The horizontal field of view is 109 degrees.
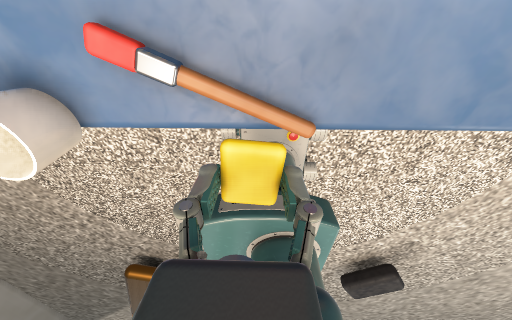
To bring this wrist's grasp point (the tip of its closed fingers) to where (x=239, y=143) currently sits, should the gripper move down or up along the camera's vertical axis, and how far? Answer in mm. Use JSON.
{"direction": "up", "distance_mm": 24}

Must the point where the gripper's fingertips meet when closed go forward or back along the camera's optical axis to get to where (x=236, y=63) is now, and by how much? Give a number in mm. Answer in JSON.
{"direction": "forward", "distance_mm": 70}

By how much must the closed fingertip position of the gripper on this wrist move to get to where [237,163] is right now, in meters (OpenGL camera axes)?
(-0.007, 0.012, 0.010)

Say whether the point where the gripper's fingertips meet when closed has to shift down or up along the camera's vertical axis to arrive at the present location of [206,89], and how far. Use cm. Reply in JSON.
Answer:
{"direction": "up", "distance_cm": 8.6}

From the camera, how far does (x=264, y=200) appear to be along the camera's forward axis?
0.415ft

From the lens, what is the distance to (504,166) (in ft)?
4.201

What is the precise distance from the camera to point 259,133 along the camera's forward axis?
2.184ft

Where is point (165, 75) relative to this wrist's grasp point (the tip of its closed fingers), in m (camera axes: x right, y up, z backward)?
(-0.084, 0.096, -0.058)

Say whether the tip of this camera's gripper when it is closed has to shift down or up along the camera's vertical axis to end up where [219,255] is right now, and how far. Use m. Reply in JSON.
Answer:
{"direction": "down", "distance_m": 0.208}

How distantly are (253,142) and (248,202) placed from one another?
0.045 meters

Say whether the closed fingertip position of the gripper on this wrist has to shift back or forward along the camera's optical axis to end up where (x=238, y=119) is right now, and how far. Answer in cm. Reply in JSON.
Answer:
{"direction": "forward", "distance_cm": 10.5}

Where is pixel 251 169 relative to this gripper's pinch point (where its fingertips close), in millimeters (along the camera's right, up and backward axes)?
(1, 9, 8)

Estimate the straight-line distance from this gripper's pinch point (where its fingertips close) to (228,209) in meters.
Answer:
0.271

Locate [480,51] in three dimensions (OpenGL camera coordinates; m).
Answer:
(0.220, 0.106, -0.180)

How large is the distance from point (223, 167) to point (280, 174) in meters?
0.036

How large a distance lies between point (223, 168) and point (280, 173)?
0.116 ft

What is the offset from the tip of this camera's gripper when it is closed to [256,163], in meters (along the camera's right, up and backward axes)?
(0.004, 0.012, 0.010)

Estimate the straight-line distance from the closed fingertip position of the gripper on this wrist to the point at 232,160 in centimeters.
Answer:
2.1

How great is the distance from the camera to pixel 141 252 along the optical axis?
6.590 feet

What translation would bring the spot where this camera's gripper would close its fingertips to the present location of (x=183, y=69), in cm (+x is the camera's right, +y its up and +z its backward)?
(-6.8, 10.3, -6.1)
